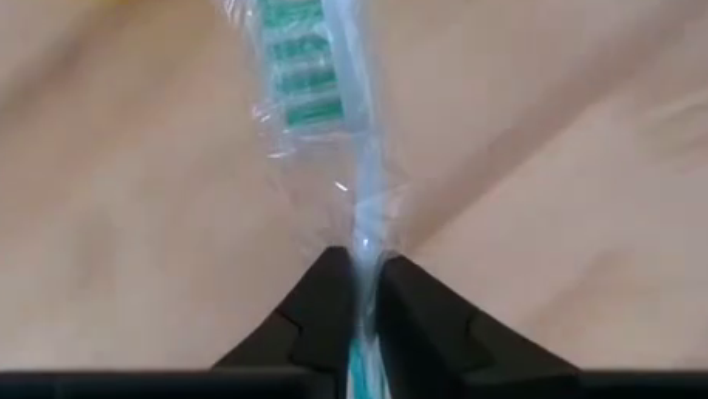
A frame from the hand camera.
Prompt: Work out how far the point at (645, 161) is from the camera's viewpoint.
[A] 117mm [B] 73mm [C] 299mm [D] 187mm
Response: [D] 187mm

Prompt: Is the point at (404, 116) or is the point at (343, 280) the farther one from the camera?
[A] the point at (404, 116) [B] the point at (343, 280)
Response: [A] the point at (404, 116)

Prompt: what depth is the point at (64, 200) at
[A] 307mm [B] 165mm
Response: [B] 165mm

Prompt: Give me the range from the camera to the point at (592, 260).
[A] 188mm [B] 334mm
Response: [A] 188mm

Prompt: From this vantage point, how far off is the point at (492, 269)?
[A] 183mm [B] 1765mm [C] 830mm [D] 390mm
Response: [A] 183mm

